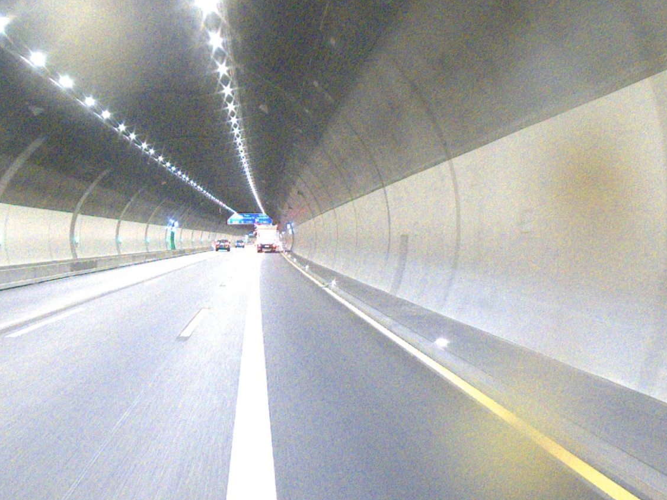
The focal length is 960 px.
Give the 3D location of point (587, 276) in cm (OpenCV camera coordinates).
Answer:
(306, 31, 1181)

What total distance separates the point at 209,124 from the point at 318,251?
38.1 feet

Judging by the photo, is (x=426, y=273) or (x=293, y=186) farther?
(x=293, y=186)

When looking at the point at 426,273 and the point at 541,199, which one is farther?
the point at 426,273

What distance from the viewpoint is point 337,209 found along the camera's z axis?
156 feet

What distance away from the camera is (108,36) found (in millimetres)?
32668

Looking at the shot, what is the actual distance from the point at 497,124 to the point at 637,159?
16.4 ft

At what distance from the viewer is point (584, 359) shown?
36.7ft

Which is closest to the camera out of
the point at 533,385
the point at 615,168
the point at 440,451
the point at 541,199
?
the point at 440,451

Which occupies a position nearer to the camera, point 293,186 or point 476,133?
point 476,133

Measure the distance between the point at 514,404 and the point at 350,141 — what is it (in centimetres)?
2287

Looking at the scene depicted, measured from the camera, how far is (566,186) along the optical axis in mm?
12782

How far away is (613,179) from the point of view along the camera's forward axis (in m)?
11.1

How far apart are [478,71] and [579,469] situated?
30.6 feet

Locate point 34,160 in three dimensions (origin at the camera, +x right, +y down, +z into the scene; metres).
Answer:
(-14.76, -4.21, 46.51)

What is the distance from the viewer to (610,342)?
10713 mm

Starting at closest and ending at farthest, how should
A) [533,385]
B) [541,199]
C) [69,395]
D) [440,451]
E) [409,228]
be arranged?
[440,451], [69,395], [533,385], [541,199], [409,228]

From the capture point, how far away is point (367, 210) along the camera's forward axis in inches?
1371

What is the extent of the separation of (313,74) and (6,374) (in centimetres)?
1836

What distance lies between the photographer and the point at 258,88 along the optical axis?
37112mm

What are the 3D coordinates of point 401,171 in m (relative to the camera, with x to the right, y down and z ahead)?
(1.78, -1.97, 25.43)

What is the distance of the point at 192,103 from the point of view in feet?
159

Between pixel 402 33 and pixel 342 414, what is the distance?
34.3 feet
